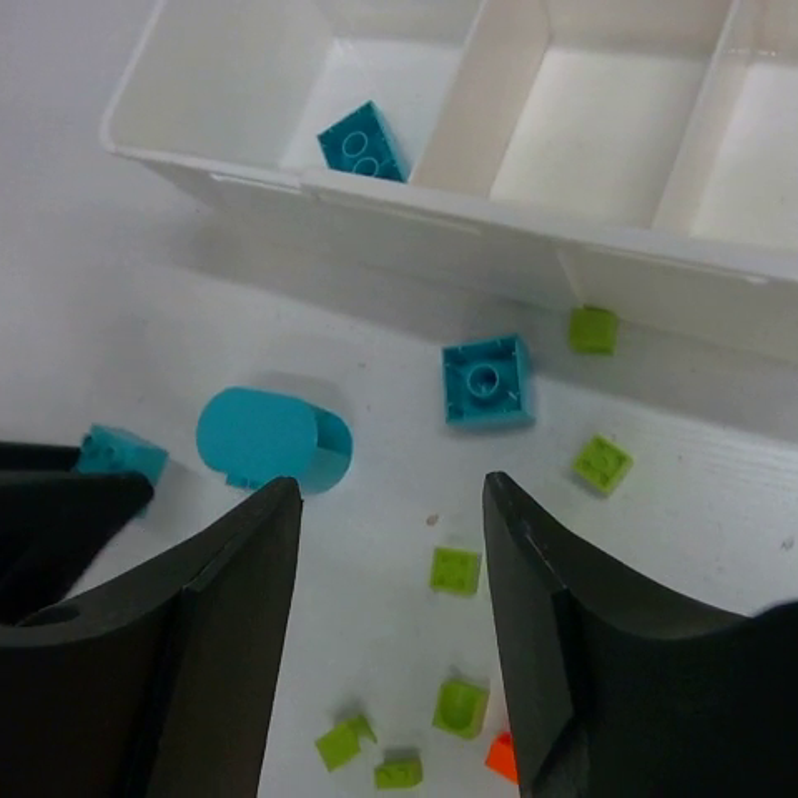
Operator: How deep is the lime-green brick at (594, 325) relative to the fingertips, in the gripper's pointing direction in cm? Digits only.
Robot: 10.1
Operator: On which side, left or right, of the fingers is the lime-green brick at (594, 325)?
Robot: right
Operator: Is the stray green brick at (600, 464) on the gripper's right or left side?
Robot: right
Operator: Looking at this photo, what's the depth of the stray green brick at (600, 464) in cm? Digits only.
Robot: 23.9
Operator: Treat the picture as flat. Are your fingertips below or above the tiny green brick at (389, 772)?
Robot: above
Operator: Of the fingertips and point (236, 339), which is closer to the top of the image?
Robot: point (236, 339)
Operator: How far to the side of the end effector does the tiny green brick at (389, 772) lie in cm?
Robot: left: 0.4
